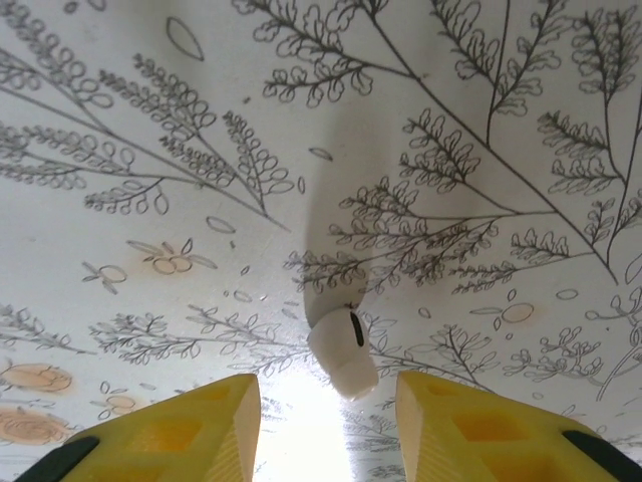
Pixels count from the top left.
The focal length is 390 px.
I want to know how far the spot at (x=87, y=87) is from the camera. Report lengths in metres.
Close to 0.064 m.
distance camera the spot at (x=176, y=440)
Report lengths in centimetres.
7.3 cm.
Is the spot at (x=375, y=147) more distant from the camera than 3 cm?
Yep
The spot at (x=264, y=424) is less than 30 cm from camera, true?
Yep
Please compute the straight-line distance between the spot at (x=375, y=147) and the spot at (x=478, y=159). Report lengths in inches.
0.8 in
